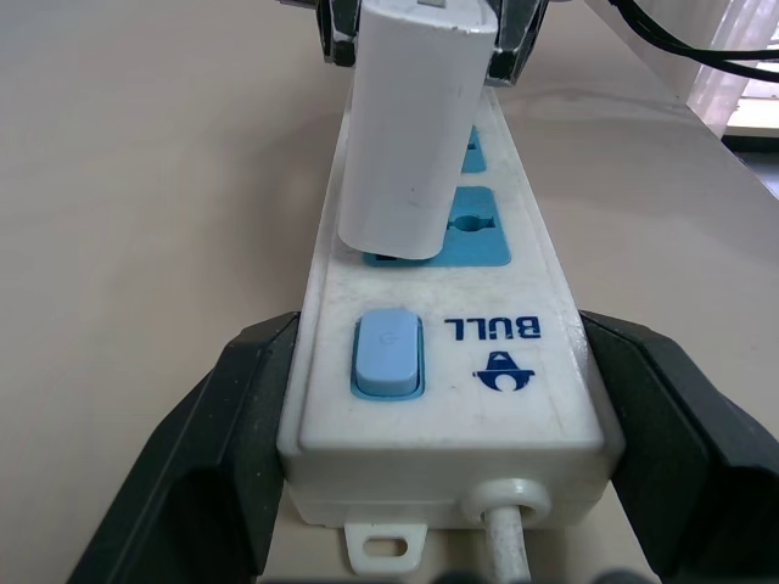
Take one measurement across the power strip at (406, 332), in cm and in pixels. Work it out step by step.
Actual size ≈ 5.9 cm
Edge pixels: (292, 366), (567, 286)
Size in the image = √((567 − 292)² + (366 − 286)²) = 286 px
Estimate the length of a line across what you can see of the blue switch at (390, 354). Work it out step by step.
Actual size ≈ 1.2 cm
Edge pixels: (354, 354), (421, 354)
Size in the image = 421 − 354 = 67 px
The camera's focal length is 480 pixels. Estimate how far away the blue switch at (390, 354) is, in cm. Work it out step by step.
Depth = focal length × actual size / size in the image = 480 × 1.2 / 67 = 8.6 cm
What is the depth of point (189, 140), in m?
0.21
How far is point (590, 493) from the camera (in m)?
0.08
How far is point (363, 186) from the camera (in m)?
0.09
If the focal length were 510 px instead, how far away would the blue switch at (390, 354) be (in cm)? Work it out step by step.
Depth = focal length × actual size / size in the image = 510 × 1.2 / 67 = 9.1 cm
